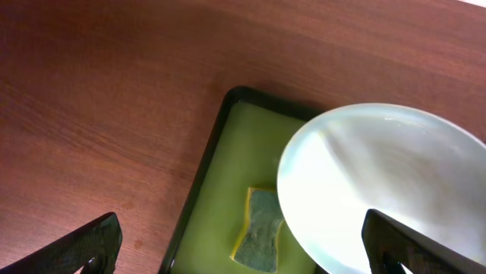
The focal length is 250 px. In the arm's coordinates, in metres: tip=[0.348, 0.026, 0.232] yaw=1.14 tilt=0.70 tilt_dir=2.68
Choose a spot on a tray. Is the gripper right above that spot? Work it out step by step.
Tray: pixel (260, 119)
Where the gripper would land: (238, 207)
Error right in the image: about 0.031 m
Error up in the image: about 0.122 m
Image right, in the arm's axes = (cos(yaw), sin(yaw)) = (cos(1.14), sin(1.14)) = (0.418, 0.909)
Image up, in the arm's axes = (-sin(yaw), cos(yaw)) = (-0.909, 0.418)
Move = error right * image right + error up * image up = 0.031 * (0.418, 0.909) + 0.122 * (-0.909, 0.418) = (-0.098, 0.079) m
Target = tip + move = (0.348, 0.026) + (-0.098, 0.079) = (0.250, 0.105) m
Length of the move = sqrt((-0.098)^2 + 0.079^2) = 0.126 m
Lined up (within 0.02 m)? 0.126 >= 0.02, so no
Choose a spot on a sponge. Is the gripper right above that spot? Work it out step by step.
Sponge: pixel (255, 250)
Where the gripper would land: (238, 207)
Error right in the image: about 0.022 m
Error up in the image: about -0.049 m
Image right, in the arm's axes = (cos(yaw), sin(yaw)) = (cos(1.14), sin(1.14)) = (0.418, 0.909)
Image up, in the arm's axes = (-sin(yaw), cos(yaw)) = (-0.909, 0.418)
Move = error right * image right + error up * image up = 0.022 * (0.418, 0.909) + (-0.049) * (-0.909, 0.418) = (0.054, 0.000) m
Target = tip + move = (0.348, 0.026) + (0.054, 0.000) = (0.402, 0.026) m
Length of the move = sqrt(0.054^2 + 0.000^2) = 0.054 m
Lined up (within 0.02 m)? 0.054 >= 0.02, so no
